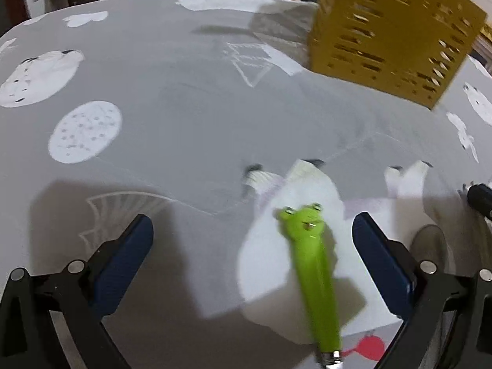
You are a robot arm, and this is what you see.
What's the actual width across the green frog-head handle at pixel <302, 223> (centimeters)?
2.1 cm
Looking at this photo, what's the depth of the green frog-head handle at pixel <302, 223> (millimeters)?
117 mm
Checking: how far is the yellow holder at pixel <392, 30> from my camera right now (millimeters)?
163 mm
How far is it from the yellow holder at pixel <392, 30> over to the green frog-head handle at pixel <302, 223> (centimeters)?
17.3 cm
